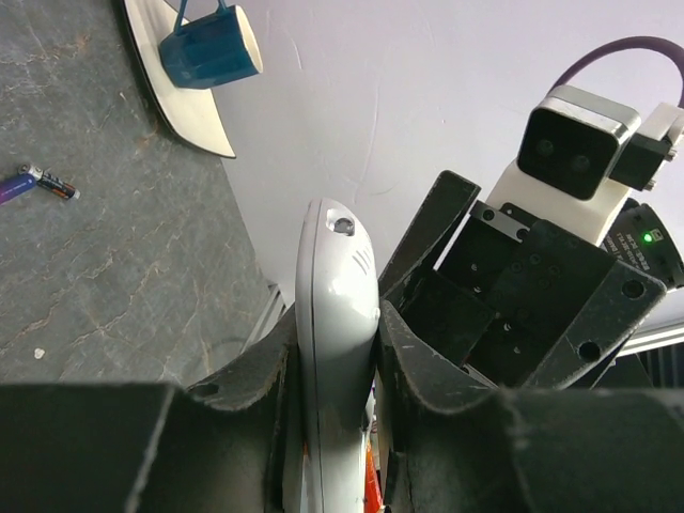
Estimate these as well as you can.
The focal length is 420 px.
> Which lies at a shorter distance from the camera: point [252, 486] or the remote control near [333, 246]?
Point [252, 486].
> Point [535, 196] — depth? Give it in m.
0.216 metres.
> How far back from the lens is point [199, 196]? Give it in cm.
54.9 centimetres.
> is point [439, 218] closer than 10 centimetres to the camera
No.
